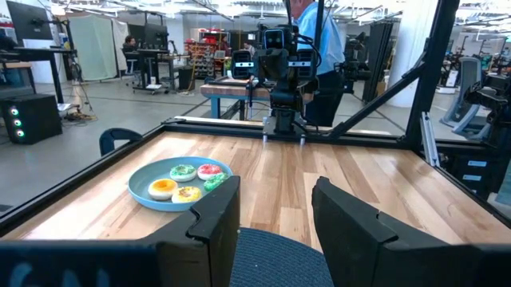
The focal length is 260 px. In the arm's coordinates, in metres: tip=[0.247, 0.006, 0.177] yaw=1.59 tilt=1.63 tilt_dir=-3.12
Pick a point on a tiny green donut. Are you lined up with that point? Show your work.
Tiny green donut: at (184, 170)
Spot straight below the gripper: below the picture
Error right in the picture: about -0.151 m
Error up in the picture: about 0.384 m
Picture right, in the arm's axes = (cos(yaw), sin(yaw)) = (cos(1.59), sin(1.59)) = (-0.019, 1.000)
Picture up, in the arm's axes = (-sin(yaw), cos(yaw)) = (-1.000, -0.019)
Move = error right * picture right + error up * picture up = -0.151 * (-0.019, 1.000) + 0.384 * (-1.000, -0.019) = (-0.381, -0.158) m
New position = tip + move = (0.247, 0.006) + (-0.381, -0.158) = (-0.134, -0.152) m
Distance to move = sqrt((-0.381)^2 + (-0.158)^2) = 0.412 m
Lined up (within 0.02 m)? 0.412 >= 0.02, so no
